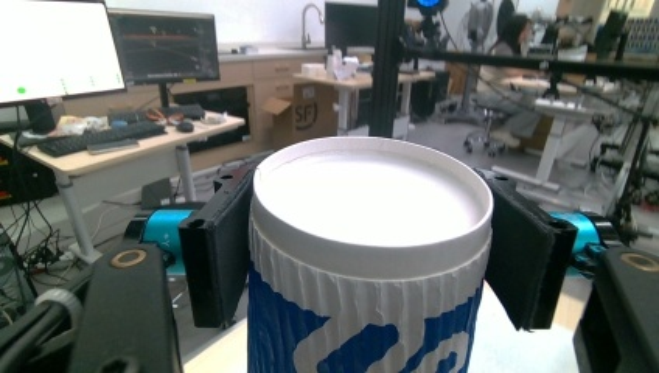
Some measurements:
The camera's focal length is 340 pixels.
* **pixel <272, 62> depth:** 285 centimeters
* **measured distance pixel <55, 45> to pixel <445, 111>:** 419 centimeters
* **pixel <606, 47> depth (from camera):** 244 centimeters
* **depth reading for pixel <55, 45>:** 126 centimeters
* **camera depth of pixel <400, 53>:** 130 centimeters
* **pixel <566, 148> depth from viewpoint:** 265 centimeters
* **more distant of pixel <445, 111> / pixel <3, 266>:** Pixel <445, 111>
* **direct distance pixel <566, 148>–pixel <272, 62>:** 248 centimeters
